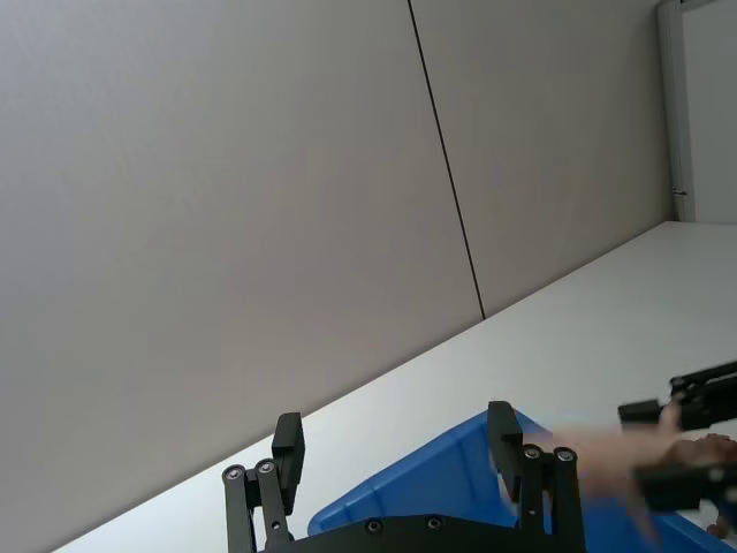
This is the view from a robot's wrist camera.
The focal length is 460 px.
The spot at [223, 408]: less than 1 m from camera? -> yep
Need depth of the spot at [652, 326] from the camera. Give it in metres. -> 0.522
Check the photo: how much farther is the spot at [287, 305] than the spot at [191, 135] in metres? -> 0.070
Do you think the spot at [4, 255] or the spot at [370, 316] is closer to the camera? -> spot at [4, 255]
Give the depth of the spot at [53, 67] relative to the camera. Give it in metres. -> 0.401
